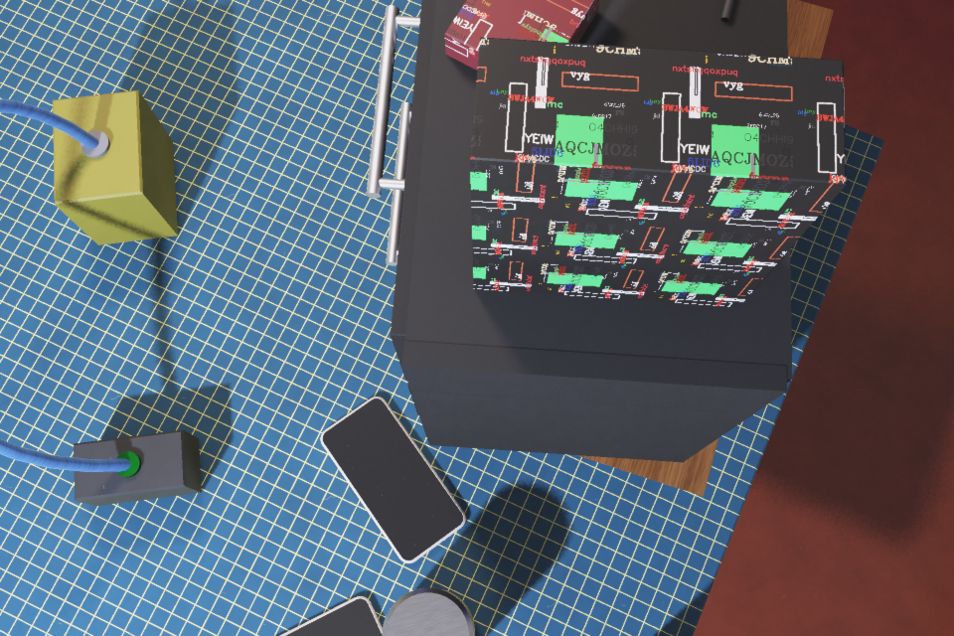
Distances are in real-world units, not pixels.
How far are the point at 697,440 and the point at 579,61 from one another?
44.3 cm

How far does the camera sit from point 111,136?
927mm

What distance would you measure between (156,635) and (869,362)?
1.388 meters

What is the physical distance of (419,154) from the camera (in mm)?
695

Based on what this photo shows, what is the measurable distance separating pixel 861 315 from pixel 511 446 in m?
1.169

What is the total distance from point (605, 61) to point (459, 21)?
0.740 feet

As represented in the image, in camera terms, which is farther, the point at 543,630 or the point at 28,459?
the point at 543,630

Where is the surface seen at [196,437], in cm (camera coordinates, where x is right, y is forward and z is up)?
(-26.3, 95.6, -11.2)

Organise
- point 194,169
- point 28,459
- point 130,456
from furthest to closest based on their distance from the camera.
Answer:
point 194,169
point 130,456
point 28,459

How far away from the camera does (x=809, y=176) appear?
454 mm

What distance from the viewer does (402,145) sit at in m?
0.943

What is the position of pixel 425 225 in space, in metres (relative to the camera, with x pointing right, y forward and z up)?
(-0.033, 0.662, 0.060)

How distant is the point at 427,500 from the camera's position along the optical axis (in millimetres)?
942

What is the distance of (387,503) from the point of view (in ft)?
3.088

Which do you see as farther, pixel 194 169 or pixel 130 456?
pixel 194 169

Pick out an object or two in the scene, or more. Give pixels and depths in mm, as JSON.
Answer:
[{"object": "box", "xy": [647, 168], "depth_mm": 456}]

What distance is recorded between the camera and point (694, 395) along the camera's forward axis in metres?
0.660

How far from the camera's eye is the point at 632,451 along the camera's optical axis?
0.914m
